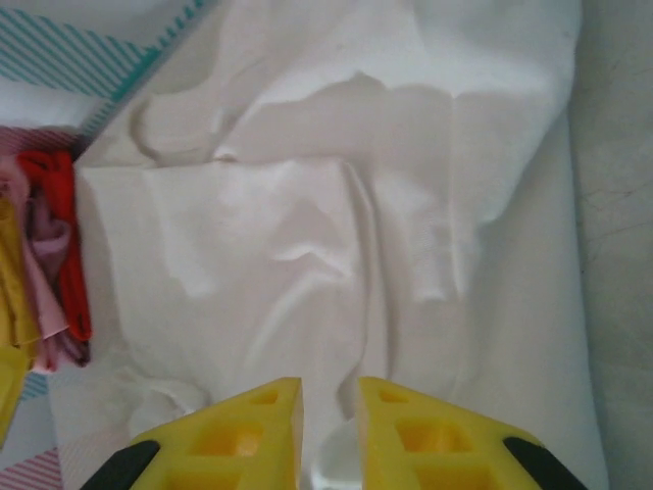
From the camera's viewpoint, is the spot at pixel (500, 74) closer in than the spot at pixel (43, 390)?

Yes.

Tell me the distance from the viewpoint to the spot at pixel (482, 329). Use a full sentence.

The spot at pixel (482, 329) is at a depth of 13.1 cm.

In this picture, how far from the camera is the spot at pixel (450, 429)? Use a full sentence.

The camera's distance to the spot at pixel (450, 429) comes out to 6.9 cm.

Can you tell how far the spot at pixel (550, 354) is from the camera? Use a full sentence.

The z-distance from the camera to the spot at pixel (550, 354) is 11.8 cm.

